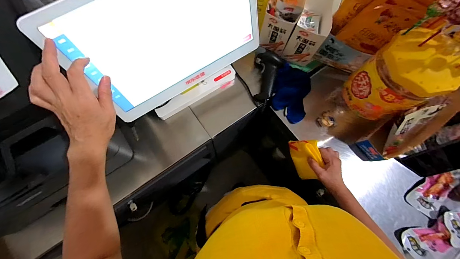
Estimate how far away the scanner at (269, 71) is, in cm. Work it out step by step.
Edge pixels: (275, 52), (254, 99)
True size: about 15.2 cm
Apparent size = sqrt((275 - 254)^2 + (99 - 52)^2) = 51 px
Focal length: about 190 px
Distance = focal length * true size / apparent size = 190 * 15.2 / 51 = 56.6 cm
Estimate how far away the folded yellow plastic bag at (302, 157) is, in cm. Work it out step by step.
Edge pixels: (306, 140), (306, 179)
True size: about 10.6 cm
Apparent size = 179 - 140 = 39 px
Distance = focal length * true size / apparent size = 190 * 10.6 / 39 = 51.6 cm
